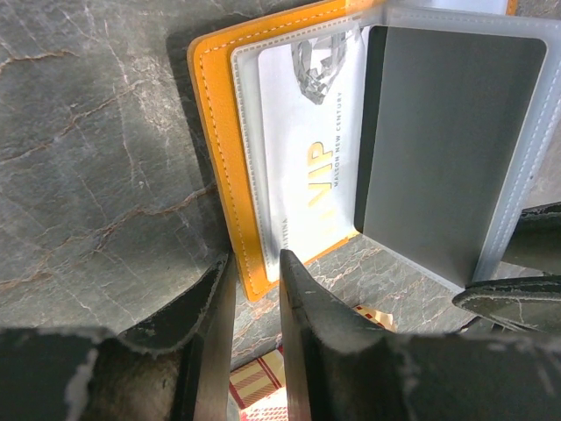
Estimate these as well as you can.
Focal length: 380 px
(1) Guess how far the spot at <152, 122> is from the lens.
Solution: I'd say 111 millimeters.
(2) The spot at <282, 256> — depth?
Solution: Approximately 137 millimeters.
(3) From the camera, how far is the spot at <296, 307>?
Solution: It's about 90 millimeters away.
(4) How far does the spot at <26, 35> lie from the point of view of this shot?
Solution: Estimated at 85 millimeters.
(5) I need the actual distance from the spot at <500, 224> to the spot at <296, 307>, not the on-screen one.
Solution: Around 81 millimeters.
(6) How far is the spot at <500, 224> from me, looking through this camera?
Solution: It's roughly 129 millimeters from the lens.
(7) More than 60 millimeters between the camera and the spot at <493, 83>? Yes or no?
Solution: yes
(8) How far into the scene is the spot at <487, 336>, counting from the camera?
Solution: 35 millimeters, roughly.
